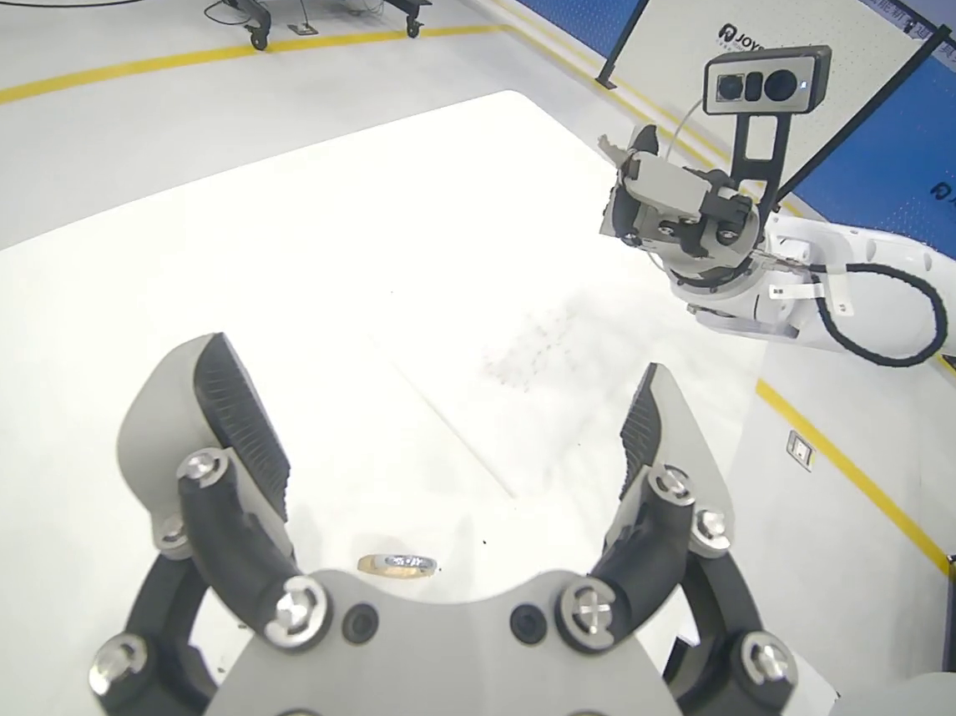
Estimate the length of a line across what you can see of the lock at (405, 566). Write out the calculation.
Physical span ≈ 5.5 cm
Opposite edges: (357, 566), (437, 566)
Span in the image = 437 - 357 = 80 px
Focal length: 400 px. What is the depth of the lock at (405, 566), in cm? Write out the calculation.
Depth = focal length * physical span / span in the image = 400 * 5.5 / 80 = 27.5 cm
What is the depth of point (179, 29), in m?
1.771
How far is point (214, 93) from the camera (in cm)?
159.0
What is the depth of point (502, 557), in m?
0.301
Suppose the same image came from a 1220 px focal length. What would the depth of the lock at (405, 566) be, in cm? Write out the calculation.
Depth = focal length * physical span / span in the image = 1220 * 5.5 / 80 = 83.9 cm
